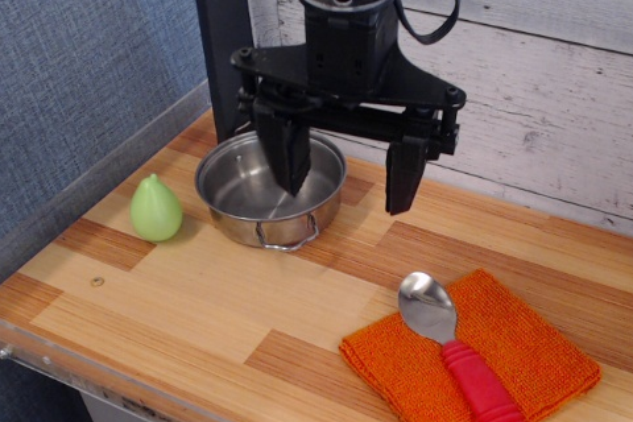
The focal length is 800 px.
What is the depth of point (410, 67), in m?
0.346
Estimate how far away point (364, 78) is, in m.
0.326
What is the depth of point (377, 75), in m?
0.333
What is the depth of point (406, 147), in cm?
34.5
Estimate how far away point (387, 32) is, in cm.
33.3
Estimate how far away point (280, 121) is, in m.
0.352
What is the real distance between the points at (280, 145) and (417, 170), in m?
0.064
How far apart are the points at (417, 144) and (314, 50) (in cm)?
5.8
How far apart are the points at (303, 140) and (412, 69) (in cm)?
6.9
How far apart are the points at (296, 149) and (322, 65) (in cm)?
5.8
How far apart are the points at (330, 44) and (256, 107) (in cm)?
5.1
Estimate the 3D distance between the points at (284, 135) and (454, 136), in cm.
7.6
